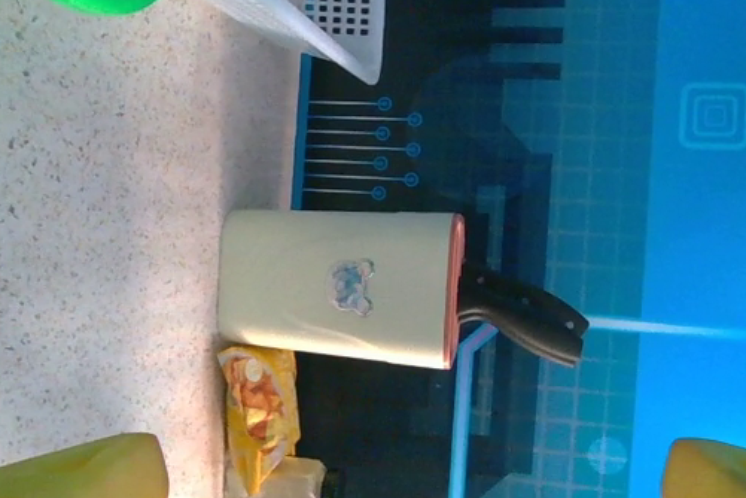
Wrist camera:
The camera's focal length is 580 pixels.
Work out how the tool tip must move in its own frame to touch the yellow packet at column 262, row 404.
0.131 meters to the left, 0.276 meters down, 0.323 meters forward.
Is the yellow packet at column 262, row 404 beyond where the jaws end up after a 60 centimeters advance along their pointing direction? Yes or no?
No.
